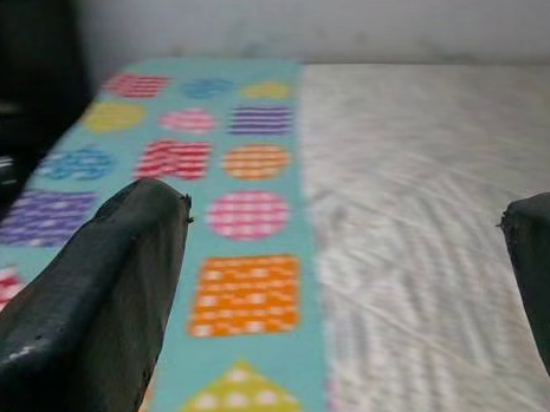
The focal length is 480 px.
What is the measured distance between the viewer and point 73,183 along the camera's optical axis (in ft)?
2.80

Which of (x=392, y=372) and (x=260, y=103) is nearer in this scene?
(x=392, y=372)

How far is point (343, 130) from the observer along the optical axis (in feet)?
3.29

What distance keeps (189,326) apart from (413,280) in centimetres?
29.2

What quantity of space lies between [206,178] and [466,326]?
1.615 ft

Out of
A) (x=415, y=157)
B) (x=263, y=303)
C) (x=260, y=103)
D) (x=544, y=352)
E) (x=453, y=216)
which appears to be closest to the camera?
(x=544, y=352)

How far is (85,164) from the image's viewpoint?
0.90 metres

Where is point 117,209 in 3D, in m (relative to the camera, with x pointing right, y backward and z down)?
(-0.026, -0.082, 0.001)

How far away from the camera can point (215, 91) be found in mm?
1160

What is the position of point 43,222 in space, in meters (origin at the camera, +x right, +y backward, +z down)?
(-0.356, -0.771, 0.025)

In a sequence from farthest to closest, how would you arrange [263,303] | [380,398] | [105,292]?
[263,303] → [380,398] → [105,292]

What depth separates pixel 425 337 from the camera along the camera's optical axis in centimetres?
55.9

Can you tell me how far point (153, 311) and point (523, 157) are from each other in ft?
3.13

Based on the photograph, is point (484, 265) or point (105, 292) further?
point (484, 265)

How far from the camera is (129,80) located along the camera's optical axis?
1201 millimetres

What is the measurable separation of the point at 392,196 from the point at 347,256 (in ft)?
0.57

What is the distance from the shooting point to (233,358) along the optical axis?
1.803 ft

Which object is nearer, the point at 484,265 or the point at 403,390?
the point at 403,390

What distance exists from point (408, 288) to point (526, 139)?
1.746 feet

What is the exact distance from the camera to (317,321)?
58.7 centimetres

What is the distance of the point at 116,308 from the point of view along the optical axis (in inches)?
2.68

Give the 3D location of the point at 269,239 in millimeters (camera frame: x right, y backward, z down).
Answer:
(-8, -722, 49)

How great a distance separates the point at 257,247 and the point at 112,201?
625 millimetres
